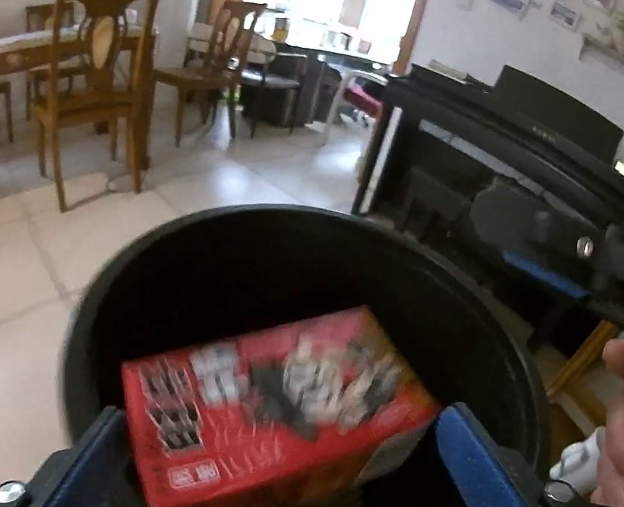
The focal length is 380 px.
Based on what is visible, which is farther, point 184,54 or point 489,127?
point 184,54

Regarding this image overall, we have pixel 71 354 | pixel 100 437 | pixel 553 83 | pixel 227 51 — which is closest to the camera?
pixel 100 437

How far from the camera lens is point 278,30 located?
8.361 ft

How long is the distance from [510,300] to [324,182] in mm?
1185

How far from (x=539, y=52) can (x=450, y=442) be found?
1.947 m

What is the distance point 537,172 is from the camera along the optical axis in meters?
1.147

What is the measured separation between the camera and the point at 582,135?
3.883ft

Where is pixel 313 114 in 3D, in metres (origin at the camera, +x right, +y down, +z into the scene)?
(0.027, -1.115, 2.934)

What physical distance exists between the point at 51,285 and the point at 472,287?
1232mm

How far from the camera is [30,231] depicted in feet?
3.992

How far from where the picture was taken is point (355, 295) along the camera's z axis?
29.5 cm

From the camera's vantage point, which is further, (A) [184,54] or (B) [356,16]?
(B) [356,16]

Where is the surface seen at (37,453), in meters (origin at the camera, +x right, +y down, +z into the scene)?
(-0.621, 0.434, 0.613)

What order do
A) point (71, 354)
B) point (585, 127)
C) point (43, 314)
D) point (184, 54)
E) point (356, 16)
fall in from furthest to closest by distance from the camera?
1. point (356, 16)
2. point (184, 54)
3. point (585, 127)
4. point (43, 314)
5. point (71, 354)

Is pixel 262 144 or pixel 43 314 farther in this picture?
pixel 262 144

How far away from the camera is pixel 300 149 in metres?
2.529

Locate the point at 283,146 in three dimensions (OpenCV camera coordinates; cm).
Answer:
(-18.0, -72.9, 252.5)

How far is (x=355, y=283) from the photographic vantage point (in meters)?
0.293

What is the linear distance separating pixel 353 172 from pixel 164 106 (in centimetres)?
157.1

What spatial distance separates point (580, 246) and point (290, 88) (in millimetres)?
2728

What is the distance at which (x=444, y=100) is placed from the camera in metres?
1.363

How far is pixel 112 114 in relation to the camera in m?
1.401

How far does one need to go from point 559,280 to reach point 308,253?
0.691 feet
